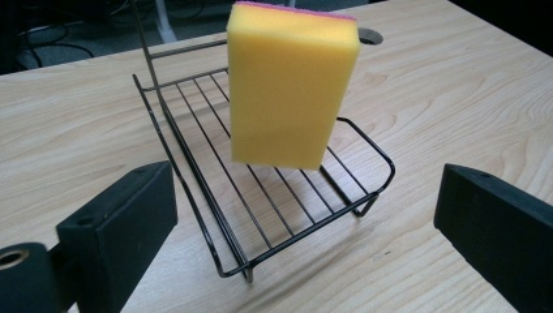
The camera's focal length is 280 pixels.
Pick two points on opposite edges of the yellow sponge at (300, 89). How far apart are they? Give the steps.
Real span ≈ 6.7 cm
Endpoints: (230, 80), (344, 96)
Span in the image = sqrt((344 - 230)^2 + (96 - 80)^2) = 115 px
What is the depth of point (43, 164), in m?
0.24
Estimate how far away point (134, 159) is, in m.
0.26
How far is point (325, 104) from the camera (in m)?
0.17
